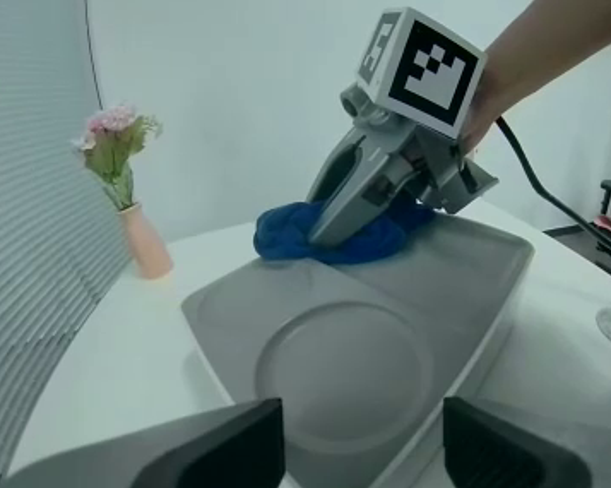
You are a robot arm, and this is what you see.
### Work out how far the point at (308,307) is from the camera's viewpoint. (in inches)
Around 6.5 inches.

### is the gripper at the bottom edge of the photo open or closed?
it's open, with its two dark fingers spread apart.

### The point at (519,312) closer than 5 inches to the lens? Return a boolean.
False

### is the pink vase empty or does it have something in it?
it has flowers in it.

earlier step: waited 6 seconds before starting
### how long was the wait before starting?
the wait was 6 seconds.

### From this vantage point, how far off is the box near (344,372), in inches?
Its depth is about 4.7 inches.

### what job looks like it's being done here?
it looks like a grey tray is being wiped with a blue cloth.

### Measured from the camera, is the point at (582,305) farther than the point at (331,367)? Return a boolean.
True

